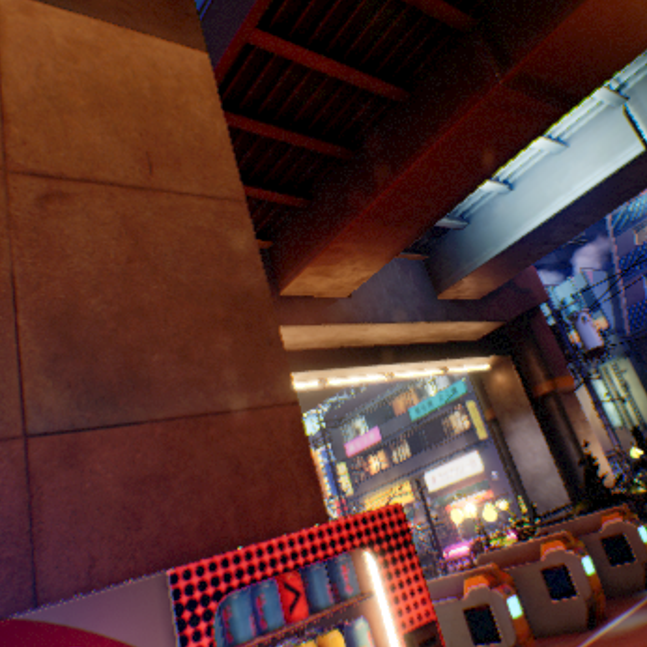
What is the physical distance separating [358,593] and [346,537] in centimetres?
29

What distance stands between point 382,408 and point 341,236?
3590cm

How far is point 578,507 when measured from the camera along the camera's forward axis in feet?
53.4

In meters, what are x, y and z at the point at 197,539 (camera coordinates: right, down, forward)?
(-0.61, 1.05, 3.17)

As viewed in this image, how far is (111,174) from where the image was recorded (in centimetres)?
383

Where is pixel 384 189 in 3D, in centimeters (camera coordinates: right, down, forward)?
(120, -261, 1127)

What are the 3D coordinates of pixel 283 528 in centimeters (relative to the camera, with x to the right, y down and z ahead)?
(-20, 110, 344)

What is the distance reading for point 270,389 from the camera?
149 inches

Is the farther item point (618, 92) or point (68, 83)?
point (618, 92)

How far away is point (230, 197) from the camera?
4300 millimetres

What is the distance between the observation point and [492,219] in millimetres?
15720

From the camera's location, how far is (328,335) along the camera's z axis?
605 inches

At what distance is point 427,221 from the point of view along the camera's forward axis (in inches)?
504

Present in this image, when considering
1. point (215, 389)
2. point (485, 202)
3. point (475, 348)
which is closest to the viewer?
point (215, 389)

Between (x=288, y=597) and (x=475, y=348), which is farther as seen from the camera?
(x=475, y=348)

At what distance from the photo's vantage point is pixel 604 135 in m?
13.1

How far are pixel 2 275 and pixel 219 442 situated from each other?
4.62 ft

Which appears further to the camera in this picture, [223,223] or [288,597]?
[223,223]

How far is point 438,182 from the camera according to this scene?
1136 centimetres

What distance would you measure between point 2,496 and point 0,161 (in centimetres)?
182

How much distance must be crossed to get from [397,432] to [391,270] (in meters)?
29.8

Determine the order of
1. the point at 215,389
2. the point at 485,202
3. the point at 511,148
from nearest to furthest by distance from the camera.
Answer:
the point at 215,389, the point at 511,148, the point at 485,202

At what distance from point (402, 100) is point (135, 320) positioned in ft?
28.5
